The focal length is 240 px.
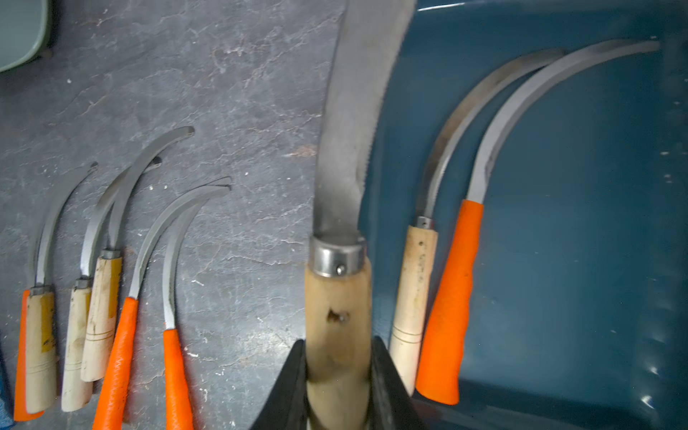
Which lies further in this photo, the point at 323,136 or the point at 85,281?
the point at 85,281

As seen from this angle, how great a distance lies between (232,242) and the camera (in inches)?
9.85

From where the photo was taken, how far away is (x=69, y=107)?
299 millimetres

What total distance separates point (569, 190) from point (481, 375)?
0.500ft

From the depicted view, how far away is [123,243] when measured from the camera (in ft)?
0.923

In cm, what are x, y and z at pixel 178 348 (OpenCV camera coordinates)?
(-17.1, 13.4, 25.8)

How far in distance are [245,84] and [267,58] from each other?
0.032 meters

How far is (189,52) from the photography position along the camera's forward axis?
261mm

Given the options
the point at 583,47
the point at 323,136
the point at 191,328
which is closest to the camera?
the point at 323,136

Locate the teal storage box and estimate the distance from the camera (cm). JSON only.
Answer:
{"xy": [577, 224], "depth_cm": 18.1}

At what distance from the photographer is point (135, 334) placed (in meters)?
0.277

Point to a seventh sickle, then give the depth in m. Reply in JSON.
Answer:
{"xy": [336, 305], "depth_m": 0.065}

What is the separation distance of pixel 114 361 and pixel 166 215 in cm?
16.0

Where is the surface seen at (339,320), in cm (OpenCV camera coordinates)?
(0.0, 2.7, 6.6)

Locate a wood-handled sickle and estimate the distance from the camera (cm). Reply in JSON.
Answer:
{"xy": [413, 290], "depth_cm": 18.6}

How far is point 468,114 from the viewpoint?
0.191m

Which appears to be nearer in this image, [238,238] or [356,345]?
[356,345]

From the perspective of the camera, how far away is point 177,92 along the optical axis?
0.868 ft

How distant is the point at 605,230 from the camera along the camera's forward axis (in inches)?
6.95

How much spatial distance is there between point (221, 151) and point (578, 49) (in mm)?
316
